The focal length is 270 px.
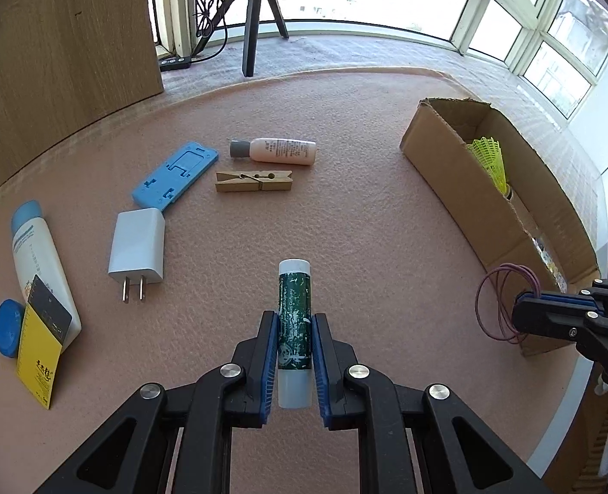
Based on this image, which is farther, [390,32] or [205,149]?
[390,32]

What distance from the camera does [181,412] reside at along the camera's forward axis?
62mm

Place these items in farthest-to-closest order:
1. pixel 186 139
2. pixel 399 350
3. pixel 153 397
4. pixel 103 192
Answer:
1. pixel 186 139
2. pixel 103 192
3. pixel 399 350
4. pixel 153 397

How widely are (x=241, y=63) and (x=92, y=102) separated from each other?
0.219m

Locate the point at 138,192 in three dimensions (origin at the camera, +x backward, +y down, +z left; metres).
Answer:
(-0.180, -0.044, 0.132)

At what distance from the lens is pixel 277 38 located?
386 mm

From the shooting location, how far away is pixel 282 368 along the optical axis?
10.8 centimetres

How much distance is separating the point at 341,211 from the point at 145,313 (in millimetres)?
163

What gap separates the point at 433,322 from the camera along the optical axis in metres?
0.175

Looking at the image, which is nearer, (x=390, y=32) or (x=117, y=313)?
(x=117, y=313)

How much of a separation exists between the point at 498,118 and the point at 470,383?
320 mm

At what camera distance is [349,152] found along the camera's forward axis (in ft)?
0.792

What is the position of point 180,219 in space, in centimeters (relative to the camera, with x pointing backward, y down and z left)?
(-18.4, -2.1, 9.2)

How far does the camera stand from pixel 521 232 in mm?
151

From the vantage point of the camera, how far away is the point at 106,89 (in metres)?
0.210

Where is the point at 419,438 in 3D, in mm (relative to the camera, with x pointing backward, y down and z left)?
(-61, 59, -37)

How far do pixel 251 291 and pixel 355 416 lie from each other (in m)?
0.115

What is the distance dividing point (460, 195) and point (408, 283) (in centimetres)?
9.6

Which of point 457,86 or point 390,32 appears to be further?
point 390,32

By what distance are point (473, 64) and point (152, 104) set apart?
3.184ft

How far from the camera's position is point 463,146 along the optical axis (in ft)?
0.582

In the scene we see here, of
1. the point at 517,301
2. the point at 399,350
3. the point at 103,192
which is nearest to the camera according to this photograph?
the point at 517,301

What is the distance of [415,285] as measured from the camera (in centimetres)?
18.6
